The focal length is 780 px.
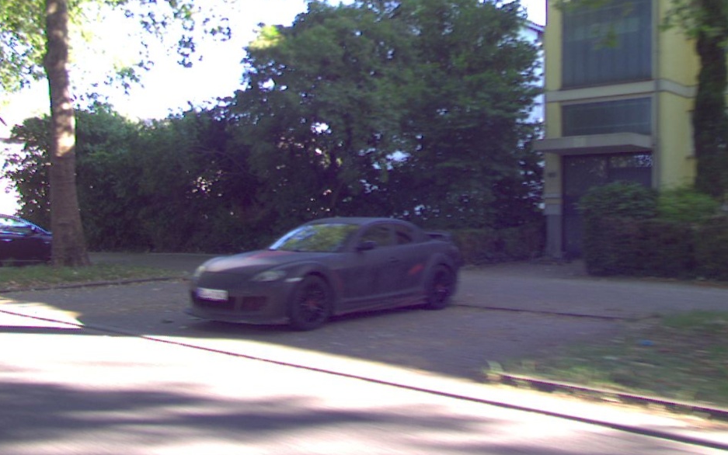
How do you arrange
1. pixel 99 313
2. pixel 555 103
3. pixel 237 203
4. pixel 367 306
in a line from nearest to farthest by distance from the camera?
1. pixel 367 306
2. pixel 99 313
3. pixel 555 103
4. pixel 237 203

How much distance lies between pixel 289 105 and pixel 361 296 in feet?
26.8

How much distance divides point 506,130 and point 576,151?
1.89 metres

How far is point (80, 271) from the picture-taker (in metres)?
16.5

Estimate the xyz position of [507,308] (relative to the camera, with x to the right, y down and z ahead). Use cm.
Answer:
(204, 112, 1103)

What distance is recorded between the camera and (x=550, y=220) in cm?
1908

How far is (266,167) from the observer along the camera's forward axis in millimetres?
19615

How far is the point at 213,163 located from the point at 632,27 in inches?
466

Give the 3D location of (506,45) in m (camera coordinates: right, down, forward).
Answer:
(4.11, -5.12, 22.17)

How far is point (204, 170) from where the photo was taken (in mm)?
22038

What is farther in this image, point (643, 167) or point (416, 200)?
point (416, 200)

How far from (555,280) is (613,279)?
3.49 ft

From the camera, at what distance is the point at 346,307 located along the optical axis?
31.6 ft

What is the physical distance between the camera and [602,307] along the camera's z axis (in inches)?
428

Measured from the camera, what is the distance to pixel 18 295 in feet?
44.8

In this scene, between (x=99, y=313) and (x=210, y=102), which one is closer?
(x=99, y=313)

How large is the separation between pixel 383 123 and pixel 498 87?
4321mm

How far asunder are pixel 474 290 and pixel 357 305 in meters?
3.92

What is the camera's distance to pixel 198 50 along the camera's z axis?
20.2m

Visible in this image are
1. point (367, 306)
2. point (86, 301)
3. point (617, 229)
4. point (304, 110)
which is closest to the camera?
point (367, 306)

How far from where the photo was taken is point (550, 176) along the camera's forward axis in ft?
62.3

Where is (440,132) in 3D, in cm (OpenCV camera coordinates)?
(173, -208, 1730)

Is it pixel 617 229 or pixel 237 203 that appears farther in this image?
pixel 237 203
